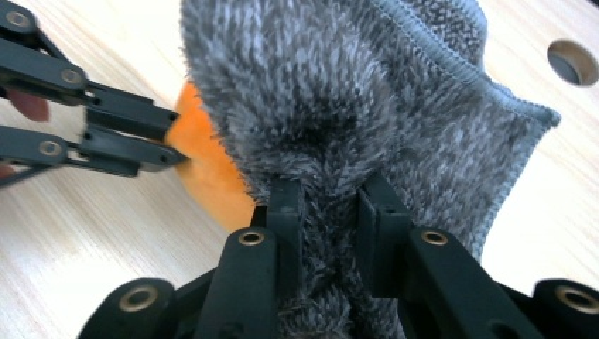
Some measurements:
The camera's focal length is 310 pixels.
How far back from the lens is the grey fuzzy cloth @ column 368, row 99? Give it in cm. 8.2 cm.
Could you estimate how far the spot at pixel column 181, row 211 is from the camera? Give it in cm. 18.8 cm.
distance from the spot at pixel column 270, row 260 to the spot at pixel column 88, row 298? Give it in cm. 16.0 cm.
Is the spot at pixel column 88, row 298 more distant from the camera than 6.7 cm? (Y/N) Y.
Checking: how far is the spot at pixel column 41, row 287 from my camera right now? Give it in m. 0.165 m.
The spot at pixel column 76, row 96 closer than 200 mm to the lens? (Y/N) Y.
